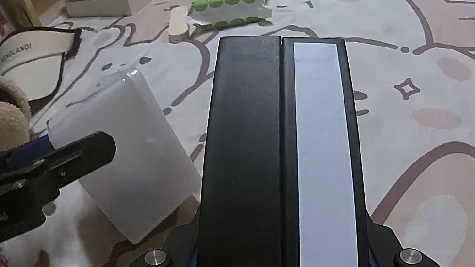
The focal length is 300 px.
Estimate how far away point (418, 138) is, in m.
0.25
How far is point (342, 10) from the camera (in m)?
0.44
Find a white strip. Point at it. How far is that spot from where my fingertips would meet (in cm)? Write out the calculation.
Where the fingertips would meet: pixel (285, 206), depth ≈ 12.9 cm
White strip: pixel (327, 202), depth ≈ 9.1 cm
Forward = object depth - fingertip depth = 9.1 - 12.9 = -3.8 cm
Right of the fingertips ≈ 1.3 cm
Down from the fingertips ≈ -1.2 cm
Distance = √(forward² + right² + down²) = √((-3.8)² + 1.3² + (-1.2)²) = 4.2 cm
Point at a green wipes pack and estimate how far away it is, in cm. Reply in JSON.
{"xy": [235, 1], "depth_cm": 42.5}
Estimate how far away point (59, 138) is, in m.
0.14
